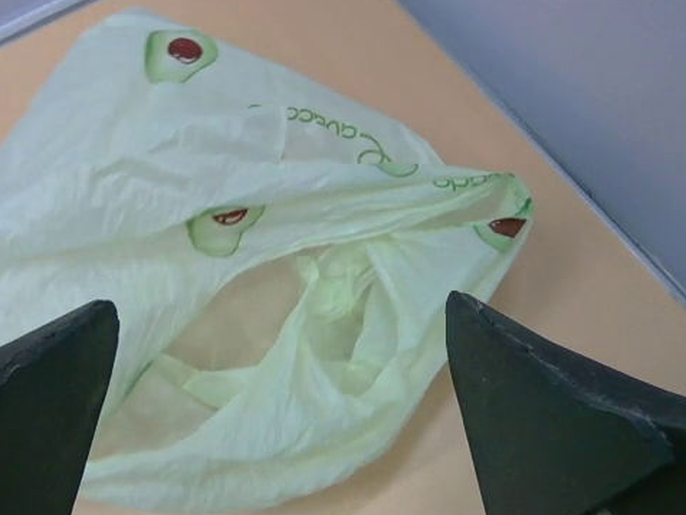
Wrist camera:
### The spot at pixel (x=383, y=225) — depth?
12.1 in

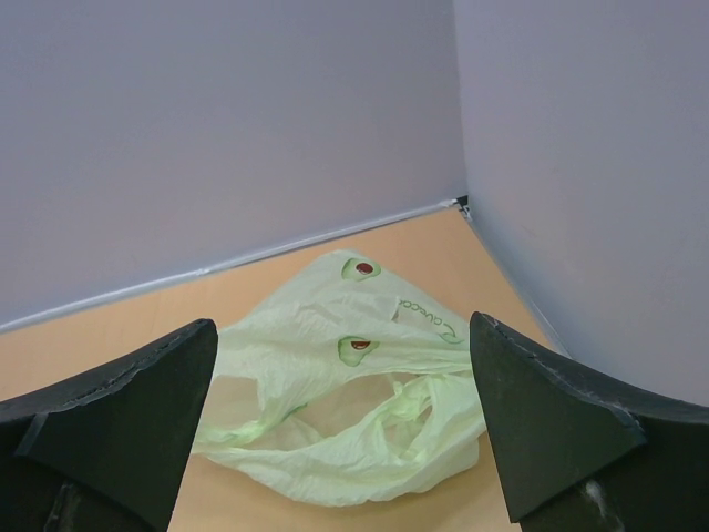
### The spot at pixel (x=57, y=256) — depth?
32.1 in

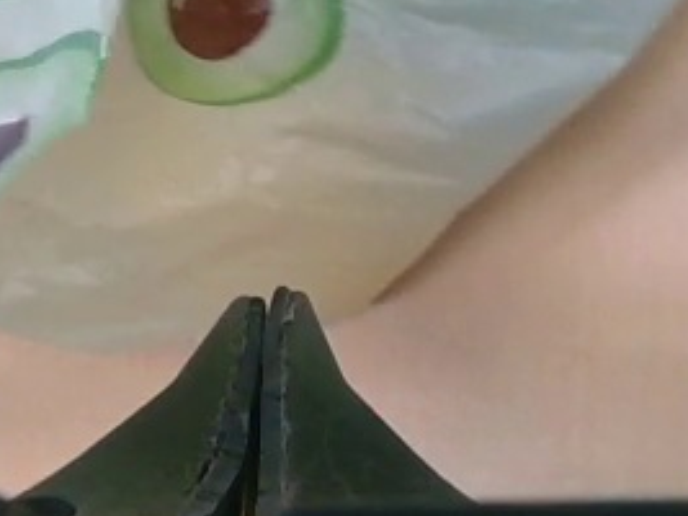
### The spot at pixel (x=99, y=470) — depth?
3.4 in

